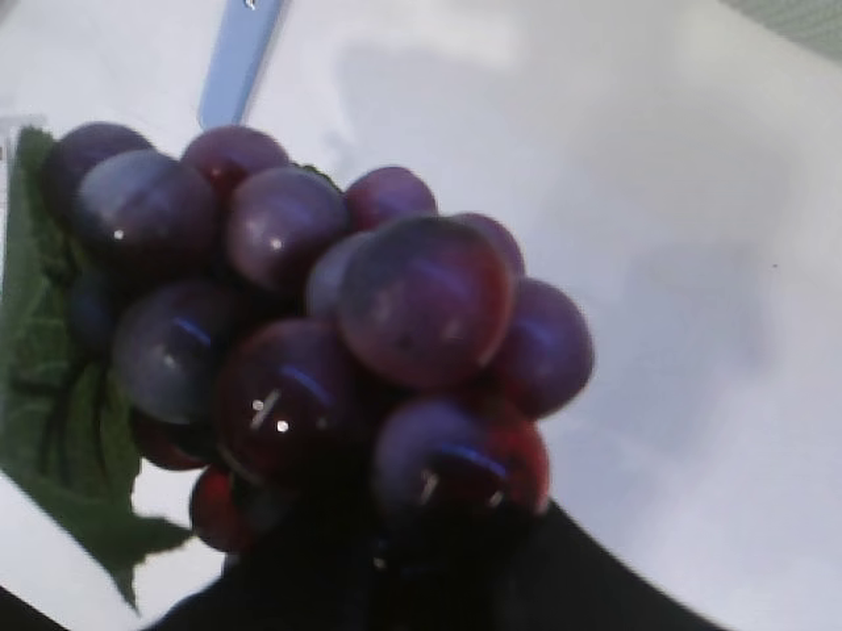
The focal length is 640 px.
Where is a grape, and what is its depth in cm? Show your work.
Pixel: (428, 288)
Edge pixels: (347, 270), (504, 333)
Span in pixels = √((504 − 347)² + (333 − 270)²) = 169 px
Physical span ≈ 2.2 cm
Distance = focal length × physical span / span in pixels = 640 × 2.2 / 169 = 8.3 cm
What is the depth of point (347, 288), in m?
0.08
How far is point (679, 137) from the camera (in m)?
0.24
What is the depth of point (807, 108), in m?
0.24
